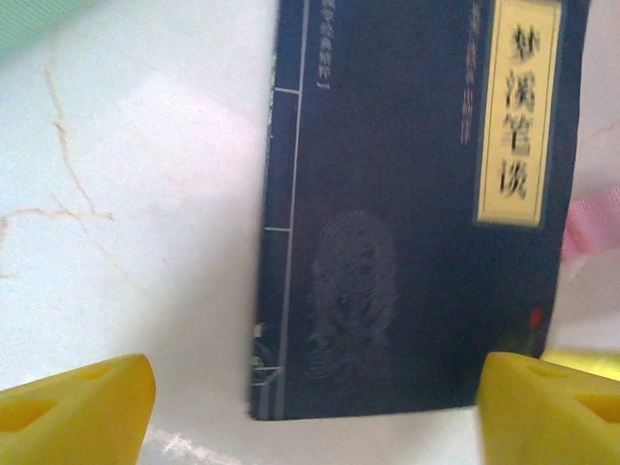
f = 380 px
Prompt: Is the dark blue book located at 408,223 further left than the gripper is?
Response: no

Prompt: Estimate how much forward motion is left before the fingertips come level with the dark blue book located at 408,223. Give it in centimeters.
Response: 6.7 cm

